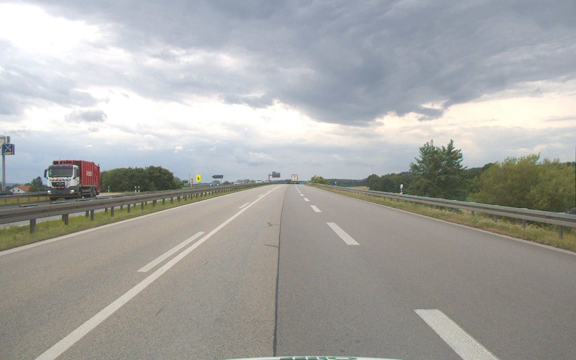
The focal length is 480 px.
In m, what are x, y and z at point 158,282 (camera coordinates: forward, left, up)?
(7.10, 1.97, -1.47)

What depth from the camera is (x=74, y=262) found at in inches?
331

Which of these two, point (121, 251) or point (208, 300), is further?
point (121, 251)

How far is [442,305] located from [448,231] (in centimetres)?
911

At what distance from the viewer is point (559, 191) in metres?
23.0

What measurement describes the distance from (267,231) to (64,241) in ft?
17.4

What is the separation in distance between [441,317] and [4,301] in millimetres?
5131

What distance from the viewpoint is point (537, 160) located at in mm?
24614

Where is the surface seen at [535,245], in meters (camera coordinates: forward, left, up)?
(11.21, -5.61, -1.52)

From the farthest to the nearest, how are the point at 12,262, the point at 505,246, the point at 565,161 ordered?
the point at 565,161
the point at 505,246
the point at 12,262

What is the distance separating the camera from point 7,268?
782cm

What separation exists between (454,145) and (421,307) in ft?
129

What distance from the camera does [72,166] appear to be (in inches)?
1699

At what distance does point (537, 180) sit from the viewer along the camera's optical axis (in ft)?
81.4

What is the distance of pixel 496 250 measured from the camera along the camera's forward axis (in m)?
10.7

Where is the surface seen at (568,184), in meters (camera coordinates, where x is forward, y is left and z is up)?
(22.77, -12.93, -0.33)

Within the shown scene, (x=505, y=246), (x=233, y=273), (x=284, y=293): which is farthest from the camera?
(x=505, y=246)

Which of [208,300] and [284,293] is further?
[284,293]

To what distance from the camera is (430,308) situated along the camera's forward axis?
574cm

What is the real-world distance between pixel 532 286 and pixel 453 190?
37.0 metres

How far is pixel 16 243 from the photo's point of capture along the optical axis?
10549 millimetres

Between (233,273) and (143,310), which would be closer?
(143,310)

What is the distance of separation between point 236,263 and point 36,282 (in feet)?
10.4
